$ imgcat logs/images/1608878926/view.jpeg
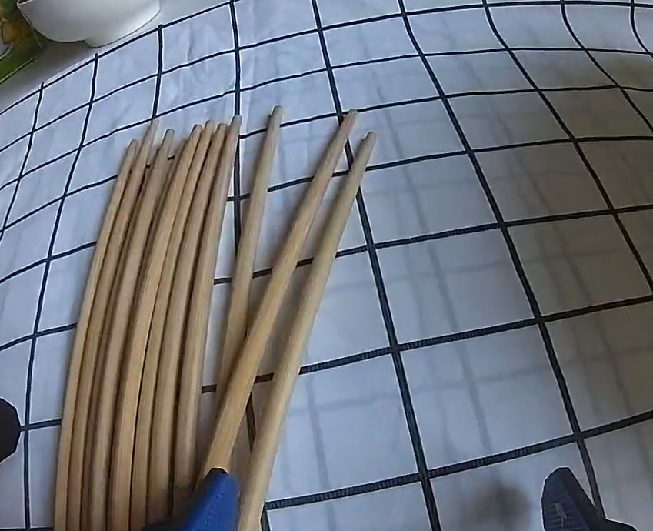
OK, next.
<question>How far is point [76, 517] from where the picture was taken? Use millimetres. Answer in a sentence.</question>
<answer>Measured from the camera, point [76, 517] is 123 millimetres away.</answer>
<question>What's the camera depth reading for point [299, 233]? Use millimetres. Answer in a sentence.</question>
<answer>The distance from the camera to point [299, 233] is 168 millimetres.</answer>
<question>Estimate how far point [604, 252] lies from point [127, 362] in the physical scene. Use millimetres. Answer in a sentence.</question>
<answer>The estimated distance from point [604, 252] to point [127, 362] is 169 millimetres.</answer>
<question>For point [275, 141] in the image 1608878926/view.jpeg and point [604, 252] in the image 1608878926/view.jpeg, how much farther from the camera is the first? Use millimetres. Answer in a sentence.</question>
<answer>The difference in camera distance, point [275, 141] in the image 1608878926/view.jpeg minus point [604, 252] in the image 1608878926/view.jpeg, is 53 millimetres.</answer>
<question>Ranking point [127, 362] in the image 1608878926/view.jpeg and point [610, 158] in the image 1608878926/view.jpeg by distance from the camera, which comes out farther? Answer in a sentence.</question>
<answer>Of point [127, 362] in the image 1608878926/view.jpeg and point [610, 158] in the image 1608878926/view.jpeg, the one farther from the camera is point [610, 158] in the image 1608878926/view.jpeg.</answer>
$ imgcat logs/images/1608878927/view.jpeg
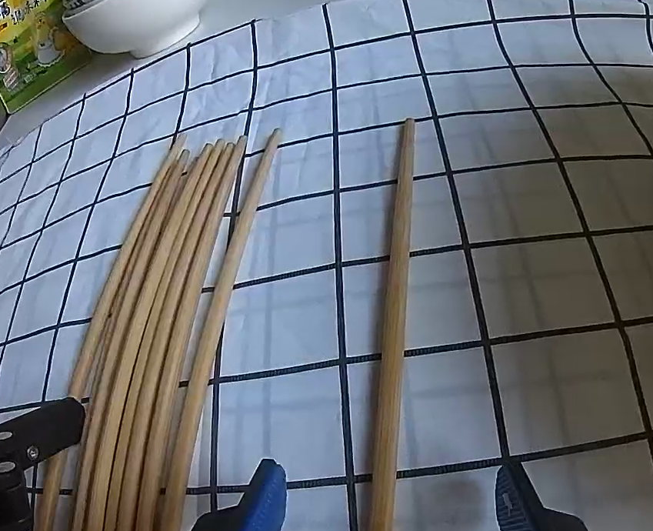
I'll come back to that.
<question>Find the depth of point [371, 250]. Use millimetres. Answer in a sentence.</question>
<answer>From the viewpoint of this photo, point [371, 250] is 177 millimetres away.</answer>
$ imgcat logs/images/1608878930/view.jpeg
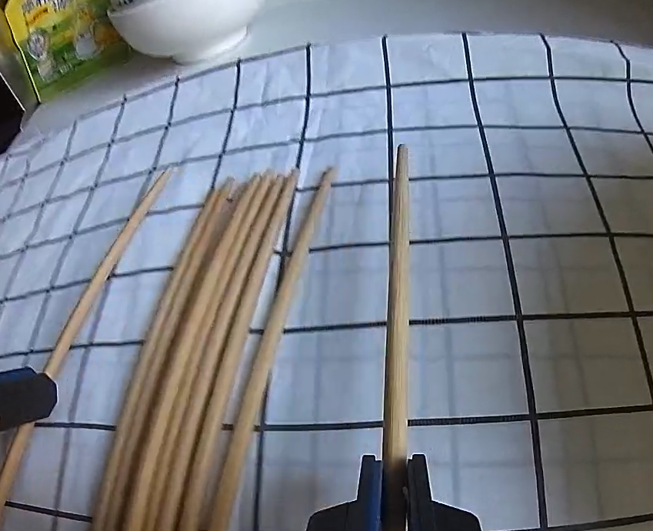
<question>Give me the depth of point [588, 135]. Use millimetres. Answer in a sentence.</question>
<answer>The range from the camera to point [588, 135] is 220 millimetres.</answer>
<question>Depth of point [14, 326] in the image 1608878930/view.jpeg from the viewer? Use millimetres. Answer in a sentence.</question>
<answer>Measured from the camera, point [14, 326] in the image 1608878930/view.jpeg is 229 millimetres away.</answer>
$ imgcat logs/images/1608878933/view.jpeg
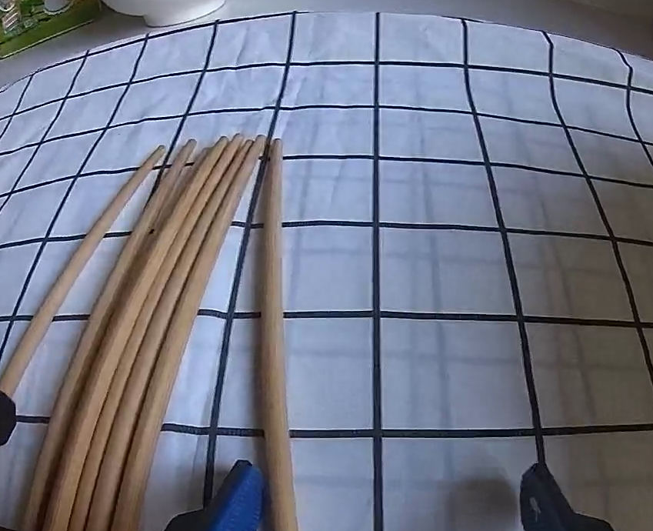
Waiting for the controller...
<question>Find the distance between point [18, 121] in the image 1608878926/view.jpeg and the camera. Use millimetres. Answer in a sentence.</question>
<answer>Point [18, 121] in the image 1608878926/view.jpeg lies at roughly 266 millimetres from the camera.</answer>
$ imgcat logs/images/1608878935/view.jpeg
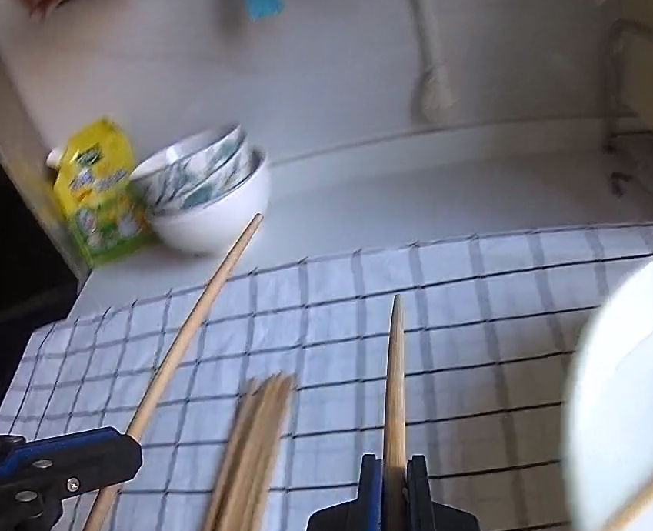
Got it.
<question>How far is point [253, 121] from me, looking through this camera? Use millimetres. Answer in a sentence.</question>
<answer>Looking through the camera, point [253, 121] is about 519 millimetres away.</answer>
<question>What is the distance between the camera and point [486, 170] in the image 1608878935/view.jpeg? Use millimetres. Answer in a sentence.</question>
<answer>Along the camera's viewing axis, point [486, 170] in the image 1608878935/view.jpeg is 491 millimetres out.</answer>
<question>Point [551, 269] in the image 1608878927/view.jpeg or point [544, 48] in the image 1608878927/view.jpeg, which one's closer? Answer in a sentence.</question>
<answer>Of point [544, 48] in the image 1608878927/view.jpeg and point [551, 269] in the image 1608878927/view.jpeg, the one in front from the camera's view is point [551, 269] in the image 1608878927/view.jpeg.</answer>
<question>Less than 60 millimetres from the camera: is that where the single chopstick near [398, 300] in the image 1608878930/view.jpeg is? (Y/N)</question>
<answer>N</answer>
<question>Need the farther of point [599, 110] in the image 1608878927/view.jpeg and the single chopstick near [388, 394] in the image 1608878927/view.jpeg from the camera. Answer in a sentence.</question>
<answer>Of point [599, 110] in the image 1608878927/view.jpeg and the single chopstick near [388, 394] in the image 1608878927/view.jpeg, the one farther from the camera is point [599, 110] in the image 1608878927/view.jpeg.</answer>
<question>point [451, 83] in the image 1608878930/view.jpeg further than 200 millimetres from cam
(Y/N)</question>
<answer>Y</answer>
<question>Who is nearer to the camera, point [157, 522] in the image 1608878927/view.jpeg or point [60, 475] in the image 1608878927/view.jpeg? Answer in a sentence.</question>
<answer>From the camera's viewpoint, the closer of point [157, 522] in the image 1608878927/view.jpeg and point [60, 475] in the image 1608878927/view.jpeg is point [157, 522] in the image 1608878927/view.jpeg.</answer>
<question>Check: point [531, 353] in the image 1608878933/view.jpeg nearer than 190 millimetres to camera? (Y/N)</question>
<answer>Y</answer>
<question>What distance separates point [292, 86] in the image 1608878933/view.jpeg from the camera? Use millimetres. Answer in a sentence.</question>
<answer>Point [292, 86] in the image 1608878933/view.jpeg has a depth from the camera of 235 millimetres.</answer>
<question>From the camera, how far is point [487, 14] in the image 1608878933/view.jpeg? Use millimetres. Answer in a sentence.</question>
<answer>The range from the camera to point [487, 14] in the image 1608878933/view.jpeg is 319 millimetres.</answer>
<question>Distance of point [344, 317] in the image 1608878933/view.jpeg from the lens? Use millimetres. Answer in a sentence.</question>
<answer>Seen from the camera, point [344, 317] in the image 1608878933/view.jpeg lies at a depth of 148 millimetres.</answer>
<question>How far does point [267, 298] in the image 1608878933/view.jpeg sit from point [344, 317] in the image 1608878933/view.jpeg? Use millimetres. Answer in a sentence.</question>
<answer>A string stretched from point [344, 317] in the image 1608878933/view.jpeg to point [267, 298] in the image 1608878933/view.jpeg would measure 26 millimetres.</answer>
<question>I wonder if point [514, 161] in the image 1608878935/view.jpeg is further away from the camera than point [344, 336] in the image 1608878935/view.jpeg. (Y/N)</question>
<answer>Y</answer>
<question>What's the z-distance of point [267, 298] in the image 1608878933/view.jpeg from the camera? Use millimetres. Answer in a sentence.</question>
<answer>The camera is separated from point [267, 298] in the image 1608878933/view.jpeg by 152 millimetres.</answer>
